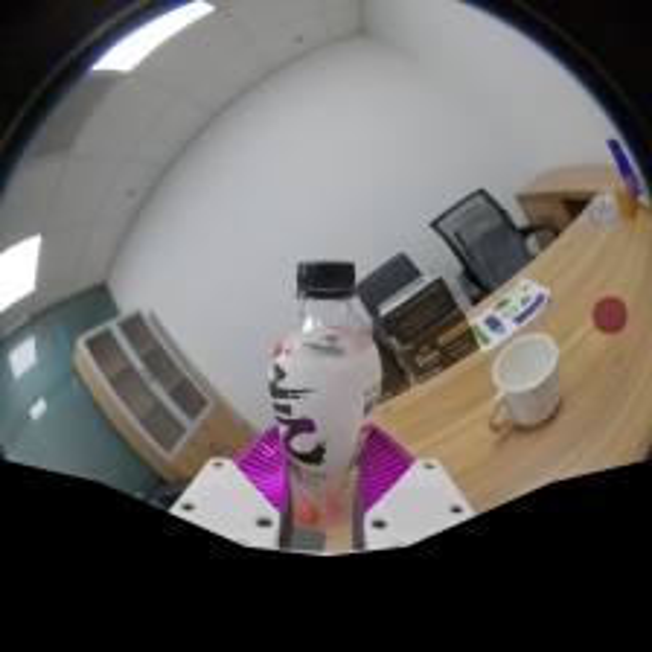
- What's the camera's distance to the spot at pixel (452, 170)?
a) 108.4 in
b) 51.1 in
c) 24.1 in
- b
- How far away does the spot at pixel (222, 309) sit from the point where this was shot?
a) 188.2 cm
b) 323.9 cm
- a
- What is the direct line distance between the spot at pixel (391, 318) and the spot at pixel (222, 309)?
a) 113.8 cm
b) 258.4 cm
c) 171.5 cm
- c
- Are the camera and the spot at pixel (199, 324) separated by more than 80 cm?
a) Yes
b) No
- a
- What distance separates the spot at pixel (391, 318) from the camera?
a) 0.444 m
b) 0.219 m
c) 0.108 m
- a
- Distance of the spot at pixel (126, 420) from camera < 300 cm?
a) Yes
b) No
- a
